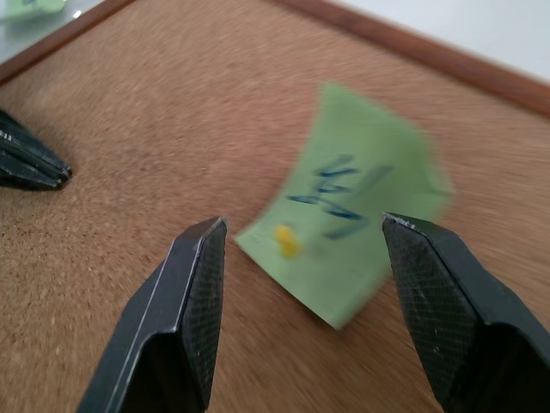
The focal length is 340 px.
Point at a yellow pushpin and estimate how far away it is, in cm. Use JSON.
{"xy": [284, 241], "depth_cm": 13.2}
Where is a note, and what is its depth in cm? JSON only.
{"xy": [362, 228], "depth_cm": 12.9}
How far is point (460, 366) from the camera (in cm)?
6.4
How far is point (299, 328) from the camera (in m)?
0.116
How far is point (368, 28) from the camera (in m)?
0.188
